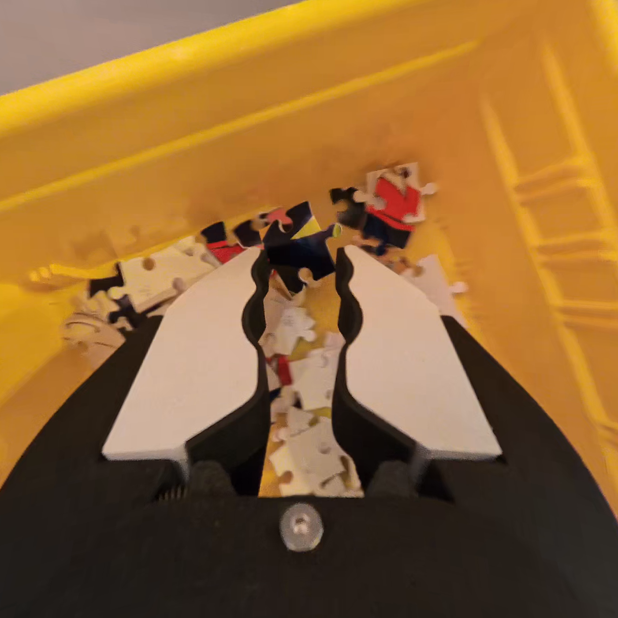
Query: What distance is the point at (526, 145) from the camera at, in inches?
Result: 4.5
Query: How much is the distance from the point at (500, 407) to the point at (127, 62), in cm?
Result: 9.8
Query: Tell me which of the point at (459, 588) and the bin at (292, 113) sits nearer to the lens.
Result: point at (459, 588)
